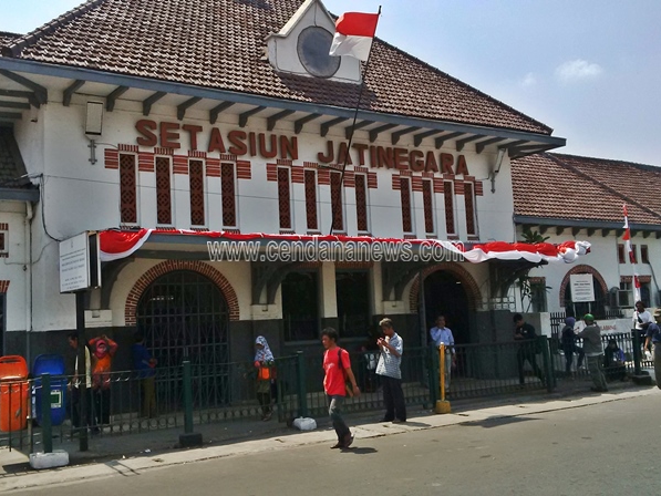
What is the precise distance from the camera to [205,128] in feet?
53.5

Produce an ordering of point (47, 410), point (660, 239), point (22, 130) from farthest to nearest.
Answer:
point (660, 239)
point (22, 130)
point (47, 410)

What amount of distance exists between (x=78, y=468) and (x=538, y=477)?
6.11 meters

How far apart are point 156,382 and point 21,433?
2.11 m

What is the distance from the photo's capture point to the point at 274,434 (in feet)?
40.3

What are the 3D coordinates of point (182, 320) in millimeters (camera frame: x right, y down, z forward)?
(-3131, 1530, 15693)

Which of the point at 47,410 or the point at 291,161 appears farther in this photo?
the point at 291,161

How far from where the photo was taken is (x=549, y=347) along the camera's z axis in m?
16.1

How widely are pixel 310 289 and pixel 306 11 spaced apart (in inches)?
272

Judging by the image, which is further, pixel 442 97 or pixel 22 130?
pixel 442 97

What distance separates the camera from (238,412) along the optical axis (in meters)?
14.0

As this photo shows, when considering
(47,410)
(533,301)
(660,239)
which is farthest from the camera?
(660,239)

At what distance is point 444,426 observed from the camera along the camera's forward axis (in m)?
12.4

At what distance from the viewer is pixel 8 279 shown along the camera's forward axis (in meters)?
14.3

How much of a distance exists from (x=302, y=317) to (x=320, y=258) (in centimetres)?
300

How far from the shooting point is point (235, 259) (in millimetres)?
14098

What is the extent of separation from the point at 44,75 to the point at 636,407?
485 inches

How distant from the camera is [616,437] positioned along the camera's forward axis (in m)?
10.2

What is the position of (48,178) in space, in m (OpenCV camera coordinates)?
(-5.39, -1.32, 14.21)

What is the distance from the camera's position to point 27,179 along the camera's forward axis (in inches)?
575

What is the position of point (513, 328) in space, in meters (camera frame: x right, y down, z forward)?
(5.01, 2.20, 20.33)

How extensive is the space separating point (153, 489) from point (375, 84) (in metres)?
13.6

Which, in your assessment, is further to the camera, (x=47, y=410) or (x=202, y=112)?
(x=202, y=112)
